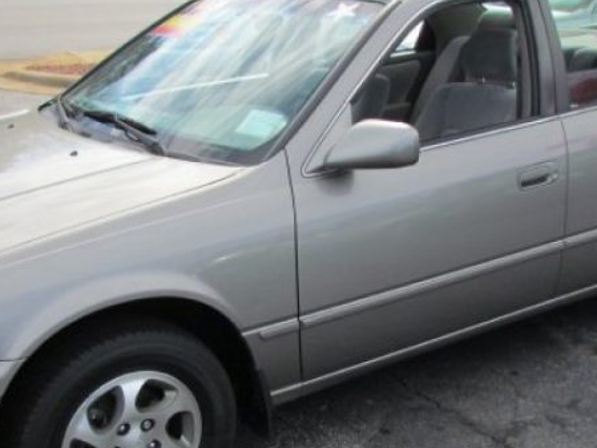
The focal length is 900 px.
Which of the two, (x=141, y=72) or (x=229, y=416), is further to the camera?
(x=141, y=72)

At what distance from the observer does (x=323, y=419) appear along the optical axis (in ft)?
11.1

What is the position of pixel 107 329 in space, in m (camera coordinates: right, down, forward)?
(-0.55, 0.30, 2.52)

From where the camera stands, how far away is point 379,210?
2.99 m

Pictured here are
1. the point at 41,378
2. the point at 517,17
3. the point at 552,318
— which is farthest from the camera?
the point at 552,318

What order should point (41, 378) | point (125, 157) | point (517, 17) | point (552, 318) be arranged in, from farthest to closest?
1. point (552, 318)
2. point (517, 17)
3. point (125, 157)
4. point (41, 378)

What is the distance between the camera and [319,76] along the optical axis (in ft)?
10.1

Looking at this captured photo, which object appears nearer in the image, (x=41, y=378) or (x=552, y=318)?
(x=41, y=378)

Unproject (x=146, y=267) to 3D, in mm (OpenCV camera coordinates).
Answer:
(-433, 126, 2543)

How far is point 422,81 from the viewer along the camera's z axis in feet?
12.3

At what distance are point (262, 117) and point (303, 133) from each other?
0.61 ft

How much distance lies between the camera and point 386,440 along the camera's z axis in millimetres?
3236

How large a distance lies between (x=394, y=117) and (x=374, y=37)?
1.73 feet

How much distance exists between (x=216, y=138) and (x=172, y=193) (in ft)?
1.23

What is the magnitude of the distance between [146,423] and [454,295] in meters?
1.24

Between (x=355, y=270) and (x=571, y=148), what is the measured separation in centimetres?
111

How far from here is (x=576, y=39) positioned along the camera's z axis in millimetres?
3888

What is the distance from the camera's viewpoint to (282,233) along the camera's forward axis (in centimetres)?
279

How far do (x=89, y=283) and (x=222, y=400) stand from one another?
0.59m

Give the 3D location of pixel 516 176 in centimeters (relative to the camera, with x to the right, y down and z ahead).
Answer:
(80, -17, 335)

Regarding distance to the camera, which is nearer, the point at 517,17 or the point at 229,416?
the point at 229,416

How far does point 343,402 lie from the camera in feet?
11.5

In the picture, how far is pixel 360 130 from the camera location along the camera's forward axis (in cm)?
285
